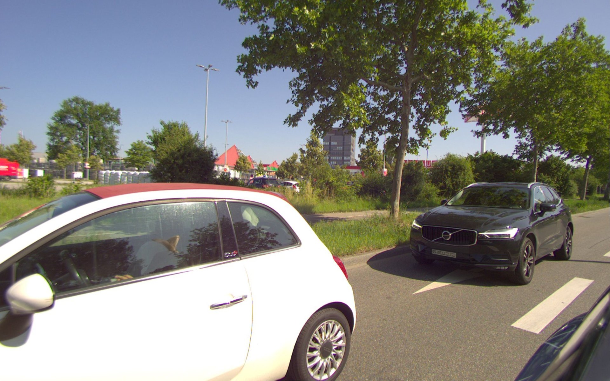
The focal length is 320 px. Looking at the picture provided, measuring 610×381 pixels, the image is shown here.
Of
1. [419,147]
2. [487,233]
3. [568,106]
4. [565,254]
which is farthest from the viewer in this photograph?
[568,106]

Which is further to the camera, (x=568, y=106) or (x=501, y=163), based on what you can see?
(x=501, y=163)

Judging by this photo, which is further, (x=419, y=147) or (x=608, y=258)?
(x=419, y=147)

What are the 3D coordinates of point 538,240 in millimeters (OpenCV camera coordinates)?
(3999, 869, 5306)

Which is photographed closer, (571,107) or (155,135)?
(571,107)

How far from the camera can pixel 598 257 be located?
685 cm

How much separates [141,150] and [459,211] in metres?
58.7

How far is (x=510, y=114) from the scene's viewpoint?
20009 millimetres

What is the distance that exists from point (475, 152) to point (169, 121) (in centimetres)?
3351

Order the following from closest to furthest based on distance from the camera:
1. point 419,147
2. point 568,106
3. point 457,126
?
point 457,126 → point 419,147 → point 568,106

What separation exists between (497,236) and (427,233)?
1.05 meters

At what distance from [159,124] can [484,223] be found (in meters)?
34.1

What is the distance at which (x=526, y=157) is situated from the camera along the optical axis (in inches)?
1235

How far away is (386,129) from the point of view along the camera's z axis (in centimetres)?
1350

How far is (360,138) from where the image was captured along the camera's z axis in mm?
14165

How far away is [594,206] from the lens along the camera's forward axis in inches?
877

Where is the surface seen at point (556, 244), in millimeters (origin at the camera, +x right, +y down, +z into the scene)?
(4900, 1073, 6049)

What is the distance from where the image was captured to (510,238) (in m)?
4.75

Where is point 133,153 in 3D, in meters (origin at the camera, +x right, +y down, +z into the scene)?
(-29.82, -5.76, 56.31)

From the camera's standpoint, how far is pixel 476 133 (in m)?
20.6

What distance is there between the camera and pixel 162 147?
1408cm

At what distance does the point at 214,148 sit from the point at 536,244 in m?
12.6

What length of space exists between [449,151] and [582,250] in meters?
21.8
